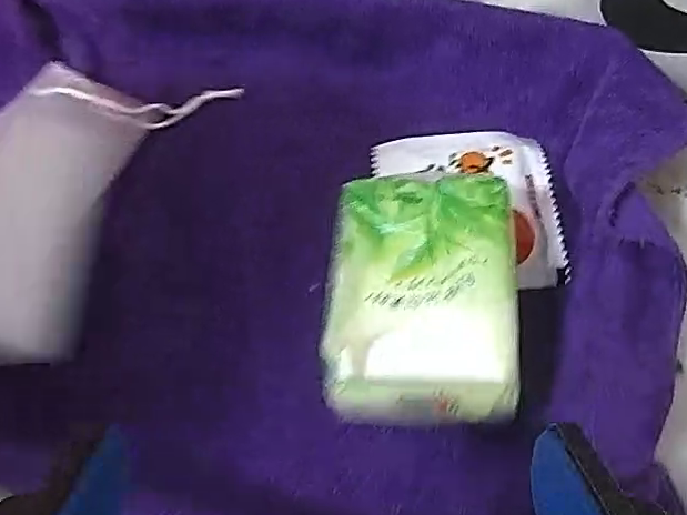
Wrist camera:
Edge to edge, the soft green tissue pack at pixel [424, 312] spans 2 in.
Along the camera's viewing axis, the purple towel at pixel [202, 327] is 9 in out.
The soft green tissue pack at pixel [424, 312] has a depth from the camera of 8 in.
